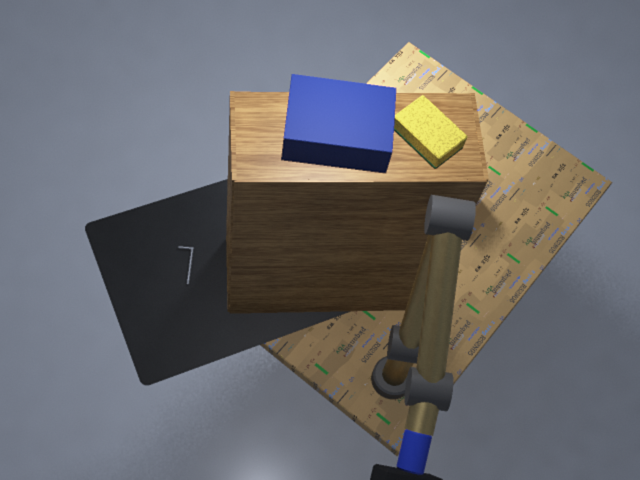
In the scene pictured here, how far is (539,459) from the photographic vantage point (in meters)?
2.606

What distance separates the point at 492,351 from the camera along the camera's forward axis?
2.738 meters

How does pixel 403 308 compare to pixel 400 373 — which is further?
pixel 403 308

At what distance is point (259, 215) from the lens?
158.5cm

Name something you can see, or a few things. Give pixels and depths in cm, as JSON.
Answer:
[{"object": "sponge", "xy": [429, 132], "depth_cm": 152.2}]

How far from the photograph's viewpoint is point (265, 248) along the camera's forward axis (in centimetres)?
169.3

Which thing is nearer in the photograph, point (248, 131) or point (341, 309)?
point (248, 131)

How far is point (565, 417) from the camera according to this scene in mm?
2669

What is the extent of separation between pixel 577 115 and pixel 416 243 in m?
1.639

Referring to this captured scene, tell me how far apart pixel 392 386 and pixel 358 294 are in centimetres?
18.9

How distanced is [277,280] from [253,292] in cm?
6.8

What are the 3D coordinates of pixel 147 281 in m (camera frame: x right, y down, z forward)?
(-0.348, 0.084, 1.956)

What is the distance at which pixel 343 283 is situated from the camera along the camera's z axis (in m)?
1.845

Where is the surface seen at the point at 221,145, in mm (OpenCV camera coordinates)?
(-302, -289, 2966)

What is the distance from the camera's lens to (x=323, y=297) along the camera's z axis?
189.8cm

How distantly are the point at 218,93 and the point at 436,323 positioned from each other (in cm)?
172.5

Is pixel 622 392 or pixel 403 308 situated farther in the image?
pixel 622 392

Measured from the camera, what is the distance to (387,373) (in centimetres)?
183.6
